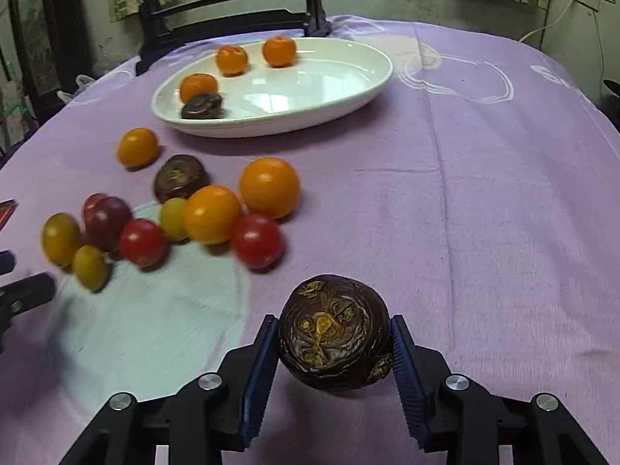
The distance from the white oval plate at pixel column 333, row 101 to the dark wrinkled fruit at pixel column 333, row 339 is 0.180 metres.
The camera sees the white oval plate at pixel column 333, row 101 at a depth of 0.217 metres.
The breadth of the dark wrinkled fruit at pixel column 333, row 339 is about 0.040 metres.
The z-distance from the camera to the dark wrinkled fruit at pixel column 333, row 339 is 0.102 metres.
